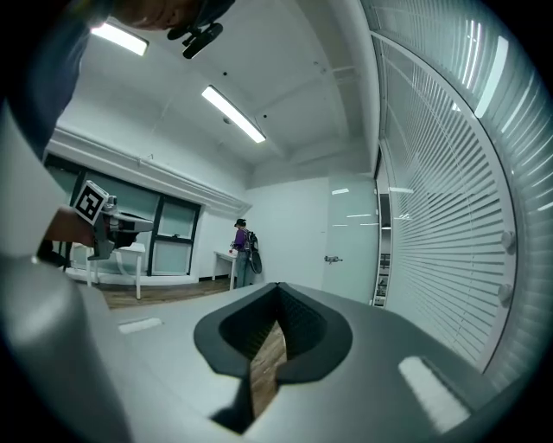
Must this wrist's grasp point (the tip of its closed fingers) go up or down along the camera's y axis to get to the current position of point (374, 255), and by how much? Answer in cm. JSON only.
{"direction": "down", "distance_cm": 50.5}

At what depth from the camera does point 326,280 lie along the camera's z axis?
5.083ft

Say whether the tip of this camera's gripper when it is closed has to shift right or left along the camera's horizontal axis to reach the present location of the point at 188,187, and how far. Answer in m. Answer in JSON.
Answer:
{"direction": "left", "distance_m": 1.810}

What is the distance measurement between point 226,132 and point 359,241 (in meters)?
3.357

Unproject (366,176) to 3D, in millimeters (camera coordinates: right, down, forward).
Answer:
(1499, -726, 1894)

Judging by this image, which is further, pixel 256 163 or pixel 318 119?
pixel 256 163

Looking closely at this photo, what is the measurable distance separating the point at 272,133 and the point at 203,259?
10.614ft

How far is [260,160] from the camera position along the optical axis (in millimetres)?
3540

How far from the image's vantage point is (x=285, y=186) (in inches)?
116.78

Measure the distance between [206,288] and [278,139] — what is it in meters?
3.613

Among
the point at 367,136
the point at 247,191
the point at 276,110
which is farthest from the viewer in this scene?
the point at 247,191

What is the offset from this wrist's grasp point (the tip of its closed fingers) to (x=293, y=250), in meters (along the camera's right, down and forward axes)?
(0.316, 0.574, 2.444)

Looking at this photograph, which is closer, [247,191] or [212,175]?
[212,175]

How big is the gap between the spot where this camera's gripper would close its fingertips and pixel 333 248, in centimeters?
173.0

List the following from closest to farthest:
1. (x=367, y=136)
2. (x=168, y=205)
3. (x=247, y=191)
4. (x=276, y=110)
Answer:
(x=367, y=136) < (x=276, y=110) < (x=168, y=205) < (x=247, y=191)

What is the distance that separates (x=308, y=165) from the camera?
2778 mm

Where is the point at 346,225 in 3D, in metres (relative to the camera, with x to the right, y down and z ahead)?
(0.973, 0.089, 1.713)

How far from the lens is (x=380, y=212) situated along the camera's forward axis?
178.6cm

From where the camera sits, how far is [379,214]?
1784 mm

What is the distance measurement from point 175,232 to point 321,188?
3267 millimetres

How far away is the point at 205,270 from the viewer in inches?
108.23

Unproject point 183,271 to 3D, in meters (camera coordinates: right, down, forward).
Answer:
(-2.226, 1.232, 2.569)

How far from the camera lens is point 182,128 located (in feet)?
6.728

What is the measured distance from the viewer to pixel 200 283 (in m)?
2.492

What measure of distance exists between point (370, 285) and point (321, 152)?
8.974ft

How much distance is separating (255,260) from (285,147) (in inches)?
106.50
